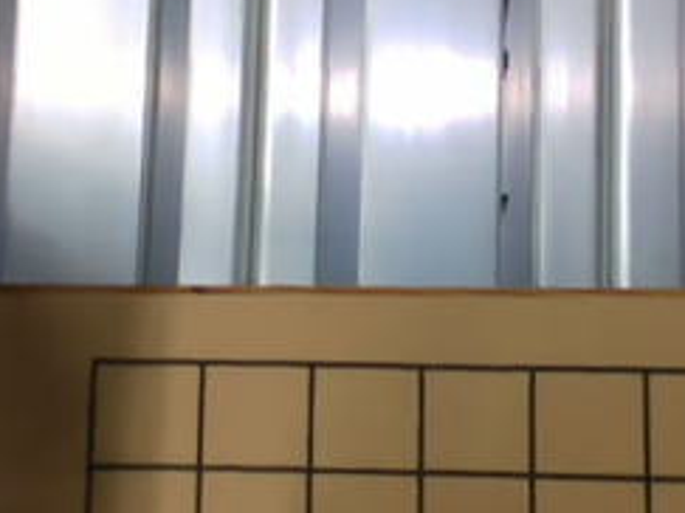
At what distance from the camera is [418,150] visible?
0.283 metres

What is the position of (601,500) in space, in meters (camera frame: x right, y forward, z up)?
(0.054, 0.264, -0.051)

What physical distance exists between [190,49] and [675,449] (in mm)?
138

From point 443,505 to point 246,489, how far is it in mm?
42

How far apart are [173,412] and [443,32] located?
4.08 inches

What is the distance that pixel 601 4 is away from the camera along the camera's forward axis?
28.8 centimetres

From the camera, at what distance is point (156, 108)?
28.7 centimetres

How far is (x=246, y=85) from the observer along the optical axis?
0.287 m

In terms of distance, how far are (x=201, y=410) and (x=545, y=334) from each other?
0.075 meters

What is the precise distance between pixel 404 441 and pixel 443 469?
0.033ft

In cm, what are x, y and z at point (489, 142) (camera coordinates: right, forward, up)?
(3.2, 28.3, 2.5)

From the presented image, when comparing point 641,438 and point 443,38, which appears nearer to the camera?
point 641,438

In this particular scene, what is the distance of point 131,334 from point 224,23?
74mm

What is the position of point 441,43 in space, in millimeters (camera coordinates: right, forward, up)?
(22, 287, 48)

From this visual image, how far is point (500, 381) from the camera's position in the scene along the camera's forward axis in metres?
0.269

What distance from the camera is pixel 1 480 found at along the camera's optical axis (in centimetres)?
26.9

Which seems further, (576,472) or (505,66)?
(505,66)

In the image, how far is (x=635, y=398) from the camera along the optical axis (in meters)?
0.267

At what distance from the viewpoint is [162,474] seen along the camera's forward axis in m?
0.268

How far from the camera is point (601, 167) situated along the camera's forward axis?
0.282 meters

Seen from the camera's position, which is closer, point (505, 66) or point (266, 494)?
point (266, 494)
